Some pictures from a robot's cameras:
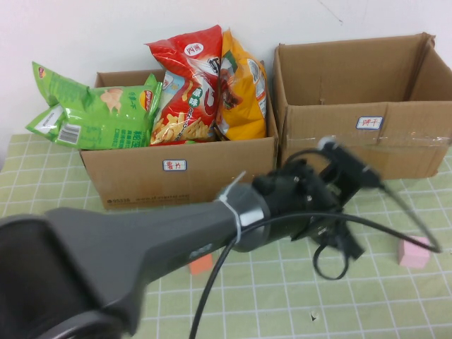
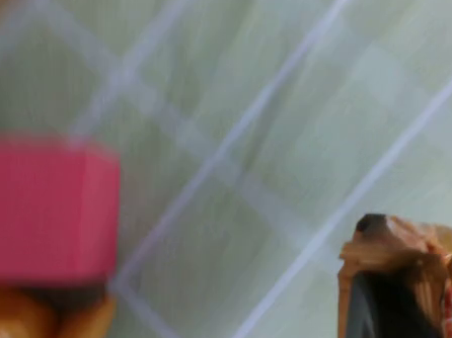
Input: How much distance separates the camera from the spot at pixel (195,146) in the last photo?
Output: 271mm.
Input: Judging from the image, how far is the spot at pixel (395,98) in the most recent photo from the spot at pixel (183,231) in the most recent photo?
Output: 109mm.
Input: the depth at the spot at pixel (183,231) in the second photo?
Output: 266mm.
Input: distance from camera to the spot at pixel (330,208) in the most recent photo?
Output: 265mm.
